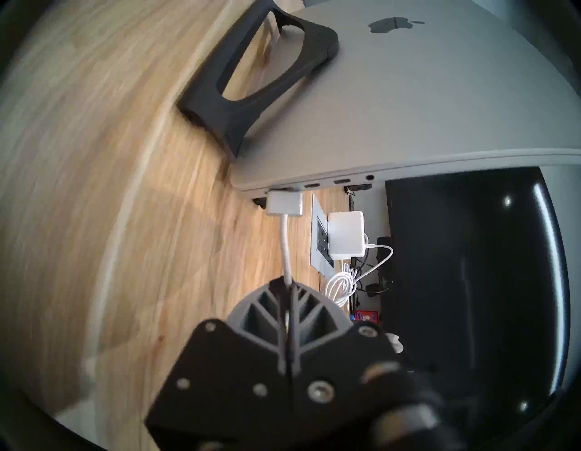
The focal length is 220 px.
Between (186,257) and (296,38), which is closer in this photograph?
(186,257)

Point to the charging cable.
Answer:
(286, 248)

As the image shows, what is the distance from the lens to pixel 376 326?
7.7 centimetres

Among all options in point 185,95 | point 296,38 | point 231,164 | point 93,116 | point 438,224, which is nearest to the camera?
point 93,116

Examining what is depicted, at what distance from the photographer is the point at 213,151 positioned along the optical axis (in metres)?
0.129

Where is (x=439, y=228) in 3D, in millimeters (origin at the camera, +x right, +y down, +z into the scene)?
(743, 24, 1028)

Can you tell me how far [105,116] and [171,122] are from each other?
0.111 feet

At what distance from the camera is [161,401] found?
1.88 inches

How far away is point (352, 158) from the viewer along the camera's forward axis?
98 millimetres

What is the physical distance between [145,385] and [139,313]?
1.21 inches

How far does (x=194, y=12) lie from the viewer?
109 millimetres

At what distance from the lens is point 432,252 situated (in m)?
1.006

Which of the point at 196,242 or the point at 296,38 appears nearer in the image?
the point at 196,242

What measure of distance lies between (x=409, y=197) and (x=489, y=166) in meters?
1.200

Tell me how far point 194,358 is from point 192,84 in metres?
0.123

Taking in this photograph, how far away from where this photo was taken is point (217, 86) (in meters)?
0.115

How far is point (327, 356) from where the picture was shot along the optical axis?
0.065 meters

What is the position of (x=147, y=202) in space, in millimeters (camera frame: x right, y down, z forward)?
(-58, -9, 87)
